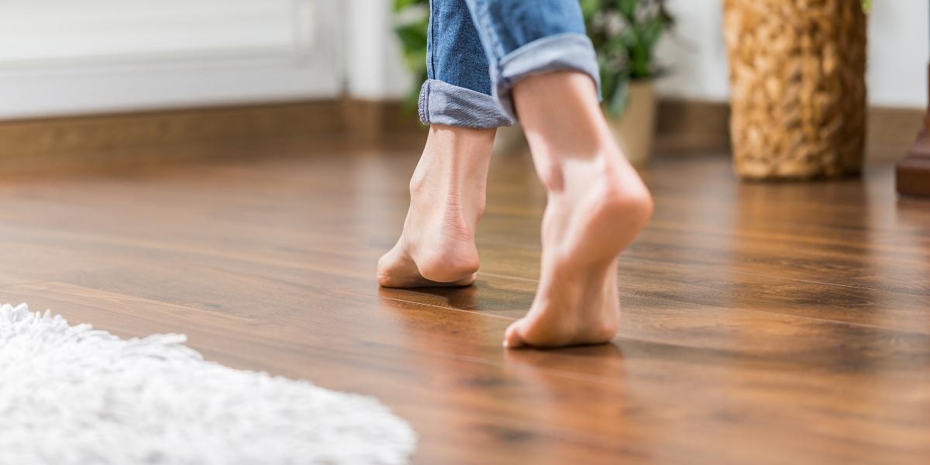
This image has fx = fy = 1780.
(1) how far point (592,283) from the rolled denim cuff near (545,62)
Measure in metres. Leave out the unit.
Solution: 0.27
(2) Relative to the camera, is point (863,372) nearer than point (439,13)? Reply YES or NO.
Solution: YES
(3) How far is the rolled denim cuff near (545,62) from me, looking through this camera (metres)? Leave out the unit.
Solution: 1.94
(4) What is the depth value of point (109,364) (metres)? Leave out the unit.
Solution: 1.94
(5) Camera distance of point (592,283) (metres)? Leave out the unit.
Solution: 2.04
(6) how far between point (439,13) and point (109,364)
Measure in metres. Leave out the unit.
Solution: 0.71
